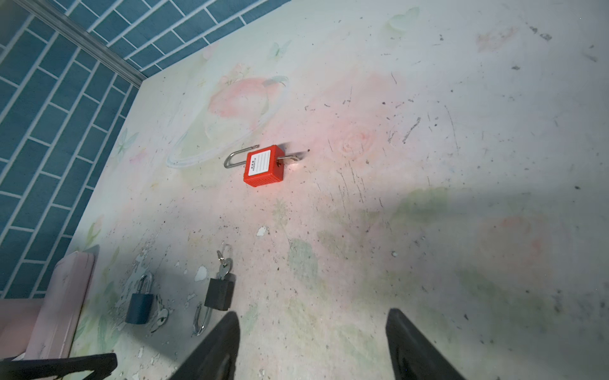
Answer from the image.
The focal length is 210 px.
Operator: Which way must the white label move to reach the blue padlock, left or right?
Robot: left
Operator: In which vertical direction, as seen in the image, should the gripper move to get closer to the white label?
Robot: up
Operator: Hey, in this wrist-cam shot, is the blue padlock down or up from the white label?
Robot: down
